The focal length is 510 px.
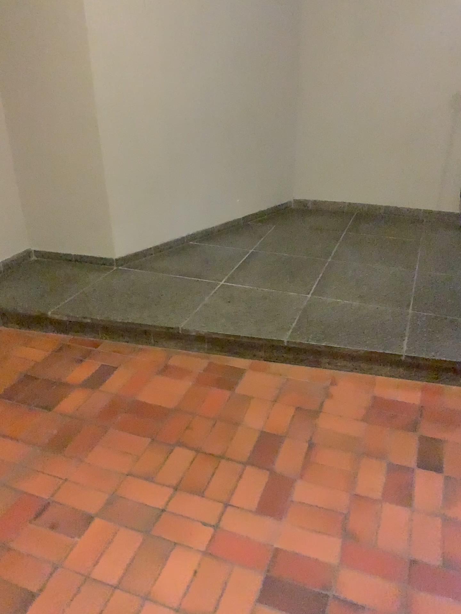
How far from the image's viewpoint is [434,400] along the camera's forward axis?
7.55 ft

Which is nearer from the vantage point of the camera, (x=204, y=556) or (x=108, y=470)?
(x=204, y=556)

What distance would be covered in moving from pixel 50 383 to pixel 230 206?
82.9 inches

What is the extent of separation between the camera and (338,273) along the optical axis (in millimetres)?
3242

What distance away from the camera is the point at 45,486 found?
1.88 metres

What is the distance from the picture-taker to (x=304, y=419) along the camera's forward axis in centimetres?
221

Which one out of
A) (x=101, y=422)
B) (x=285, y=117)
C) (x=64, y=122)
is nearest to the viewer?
(x=101, y=422)

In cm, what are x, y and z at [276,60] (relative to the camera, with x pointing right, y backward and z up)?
(35, -385, 182)

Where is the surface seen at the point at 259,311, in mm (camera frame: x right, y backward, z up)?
(163, -2791, -63)

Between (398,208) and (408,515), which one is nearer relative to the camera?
(408,515)

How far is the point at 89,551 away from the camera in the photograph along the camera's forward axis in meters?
1.64

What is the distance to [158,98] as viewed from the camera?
10.5 feet

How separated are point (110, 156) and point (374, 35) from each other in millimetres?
2213

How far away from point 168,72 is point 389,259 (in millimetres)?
1878

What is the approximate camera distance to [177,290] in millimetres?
3037

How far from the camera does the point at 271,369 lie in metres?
2.54

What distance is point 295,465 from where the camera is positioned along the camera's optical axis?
77.7 inches

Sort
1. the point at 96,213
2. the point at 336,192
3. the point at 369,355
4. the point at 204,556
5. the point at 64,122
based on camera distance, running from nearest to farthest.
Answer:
the point at 204,556, the point at 369,355, the point at 64,122, the point at 96,213, the point at 336,192

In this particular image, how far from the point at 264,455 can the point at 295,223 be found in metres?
2.49

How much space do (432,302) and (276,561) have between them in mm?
1796

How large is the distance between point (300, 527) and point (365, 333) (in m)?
1.14

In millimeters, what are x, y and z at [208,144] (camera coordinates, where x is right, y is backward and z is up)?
(-147, -3633, 1115)

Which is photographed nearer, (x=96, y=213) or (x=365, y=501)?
(x=365, y=501)
